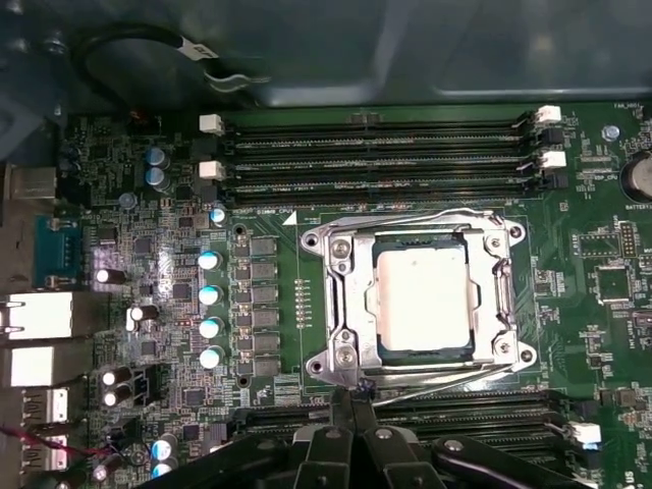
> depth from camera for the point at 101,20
12.7 cm
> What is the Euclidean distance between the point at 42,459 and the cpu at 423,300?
16.6 cm
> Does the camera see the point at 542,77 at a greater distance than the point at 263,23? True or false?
true
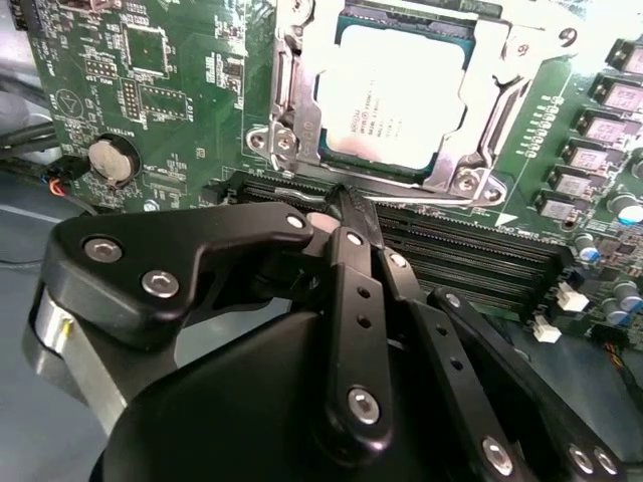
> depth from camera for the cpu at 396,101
13.3 cm
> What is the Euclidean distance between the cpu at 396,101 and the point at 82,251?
10.4 cm
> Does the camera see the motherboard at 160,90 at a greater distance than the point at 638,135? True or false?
true
